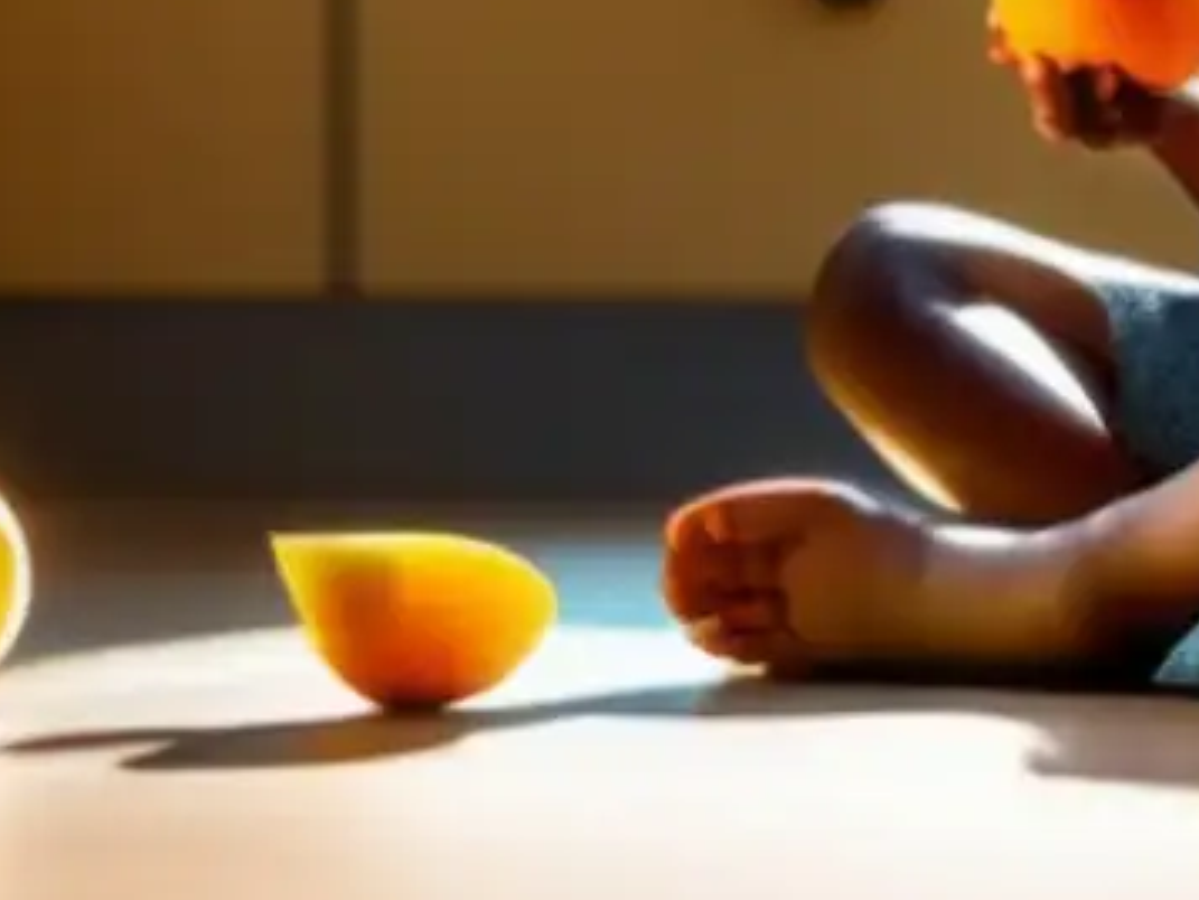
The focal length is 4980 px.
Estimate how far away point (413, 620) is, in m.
1.73
